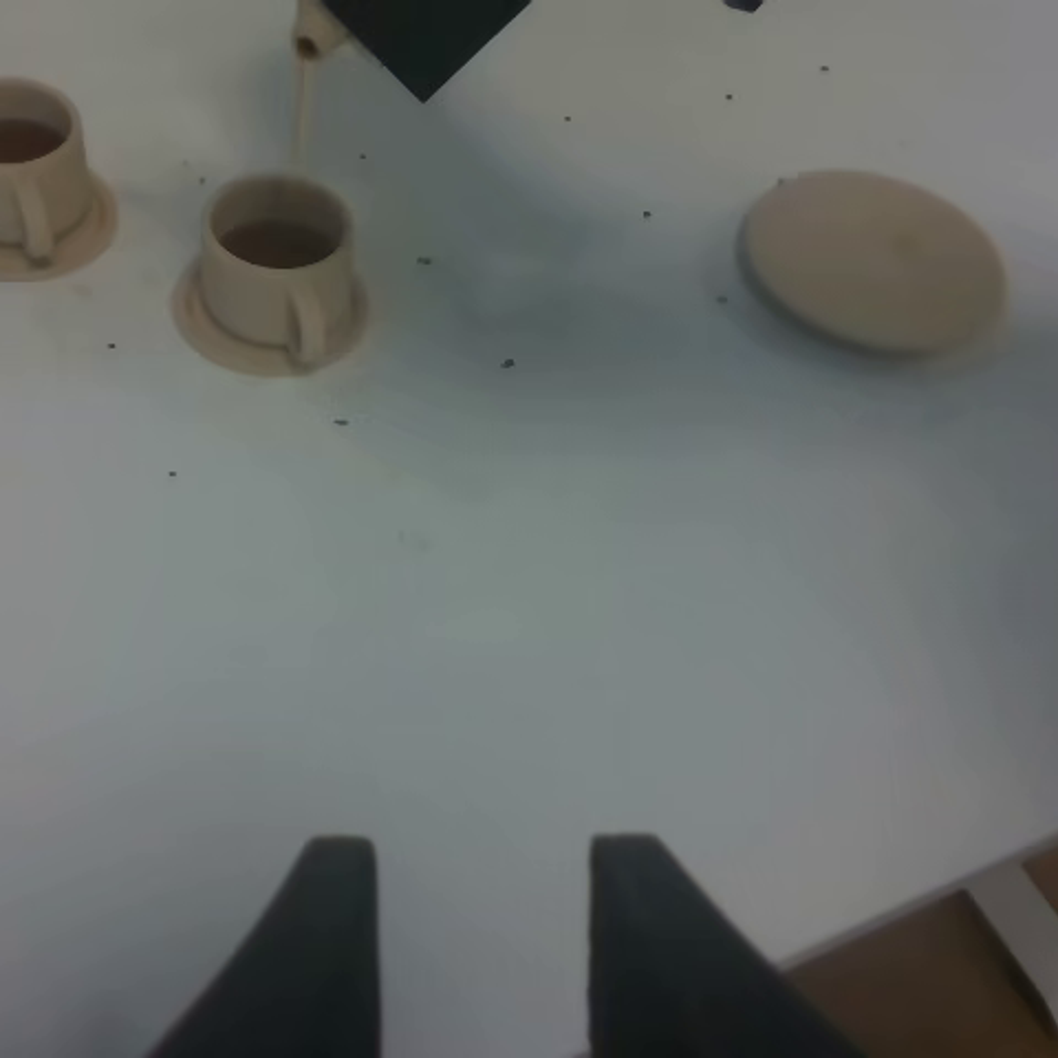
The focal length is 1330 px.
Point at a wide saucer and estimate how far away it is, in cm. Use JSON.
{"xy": [876, 261], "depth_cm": 54.2}
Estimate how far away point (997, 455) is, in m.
0.49
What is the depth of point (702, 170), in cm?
57.4
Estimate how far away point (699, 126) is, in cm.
59.3
